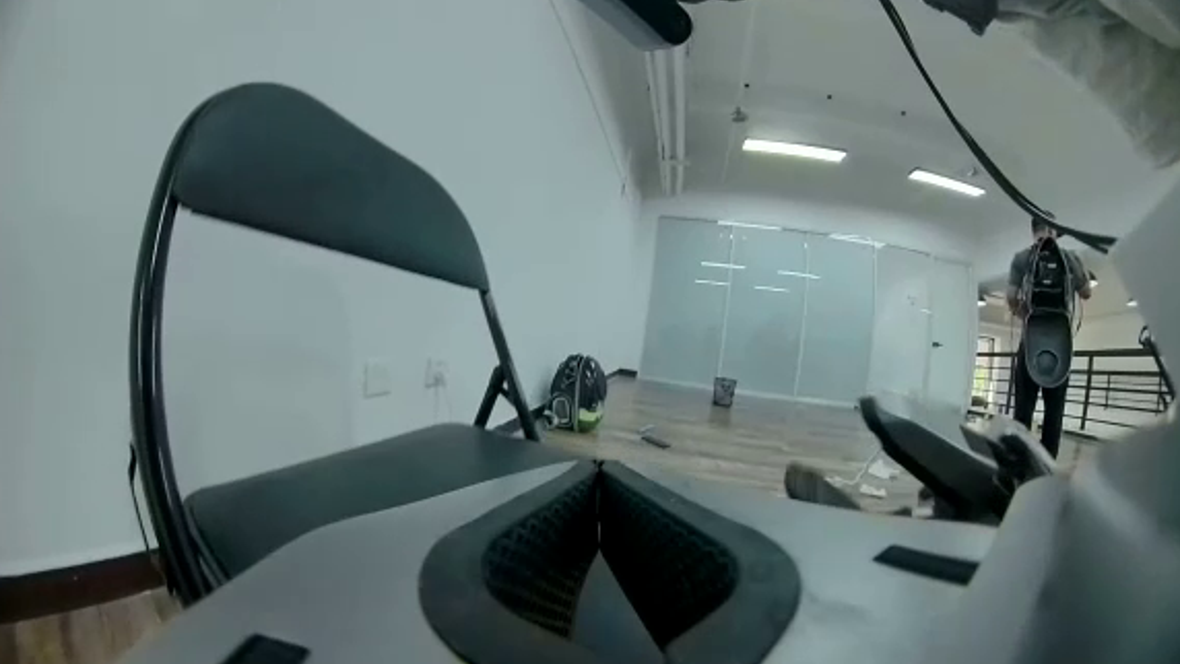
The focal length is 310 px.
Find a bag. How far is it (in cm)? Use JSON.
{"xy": [580, 392], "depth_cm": 154.2}
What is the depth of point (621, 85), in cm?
229.2
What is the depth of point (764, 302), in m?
3.514
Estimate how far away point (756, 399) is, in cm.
313.0
